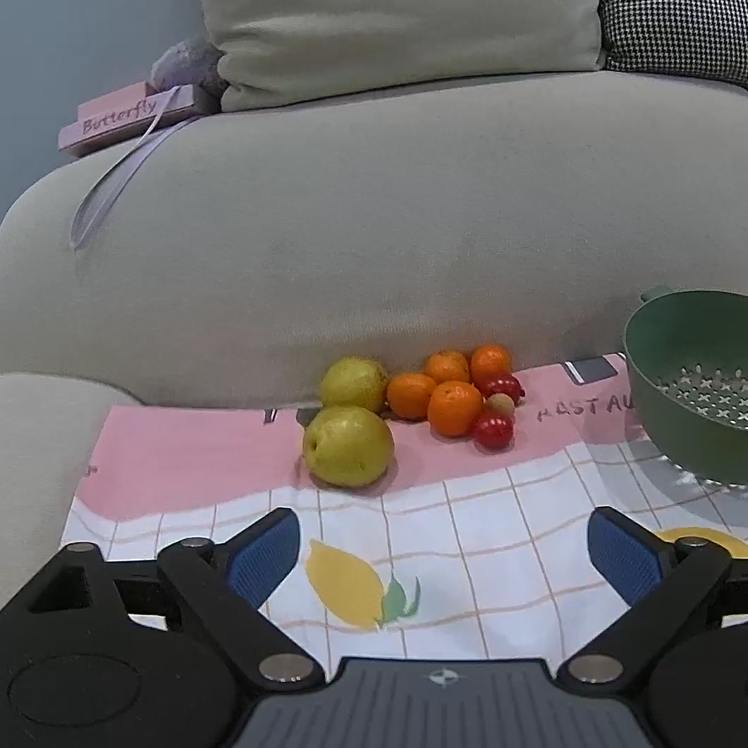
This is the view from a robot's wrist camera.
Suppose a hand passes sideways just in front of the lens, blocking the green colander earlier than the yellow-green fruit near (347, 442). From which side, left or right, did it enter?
right
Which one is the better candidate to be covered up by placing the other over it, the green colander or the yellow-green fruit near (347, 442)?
the yellow-green fruit
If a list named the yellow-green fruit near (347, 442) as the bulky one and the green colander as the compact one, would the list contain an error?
yes
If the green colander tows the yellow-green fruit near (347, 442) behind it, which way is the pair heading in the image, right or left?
right
